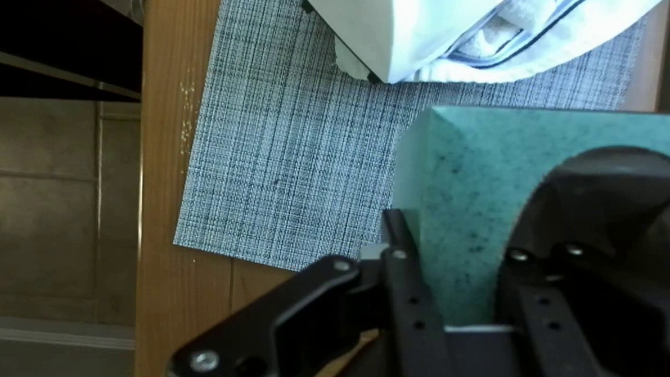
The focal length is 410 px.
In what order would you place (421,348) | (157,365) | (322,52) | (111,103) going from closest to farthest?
(421,348) → (322,52) → (157,365) → (111,103)

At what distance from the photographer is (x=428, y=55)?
10.81 inches

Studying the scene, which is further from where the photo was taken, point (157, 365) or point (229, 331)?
point (157, 365)

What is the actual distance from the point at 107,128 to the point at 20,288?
1.584 feet

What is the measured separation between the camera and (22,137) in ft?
3.341

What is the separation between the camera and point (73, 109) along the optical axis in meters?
1.005

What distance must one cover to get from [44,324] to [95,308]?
0.135 metres

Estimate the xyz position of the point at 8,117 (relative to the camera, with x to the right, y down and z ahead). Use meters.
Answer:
(-0.803, -0.175, 1.014)

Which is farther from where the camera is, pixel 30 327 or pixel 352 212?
pixel 30 327

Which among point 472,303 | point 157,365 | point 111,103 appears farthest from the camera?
point 111,103

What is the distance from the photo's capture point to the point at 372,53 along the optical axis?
264 mm

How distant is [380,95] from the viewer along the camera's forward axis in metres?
0.332

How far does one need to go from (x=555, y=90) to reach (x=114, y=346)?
1.085 metres

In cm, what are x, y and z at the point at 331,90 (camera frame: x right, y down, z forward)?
(-0.3, -7.9, 33.4)

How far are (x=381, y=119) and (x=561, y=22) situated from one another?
0.487 feet

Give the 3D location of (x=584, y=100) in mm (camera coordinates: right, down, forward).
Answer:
(197, -70, 327)

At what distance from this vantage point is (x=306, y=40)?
0.333m

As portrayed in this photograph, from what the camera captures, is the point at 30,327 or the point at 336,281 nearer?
the point at 336,281

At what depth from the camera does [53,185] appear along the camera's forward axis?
1.031 meters

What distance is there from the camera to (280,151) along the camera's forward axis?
33.9 centimetres

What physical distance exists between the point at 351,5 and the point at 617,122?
0.560 feet

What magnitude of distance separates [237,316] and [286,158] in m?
0.248

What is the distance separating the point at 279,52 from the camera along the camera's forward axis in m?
0.334
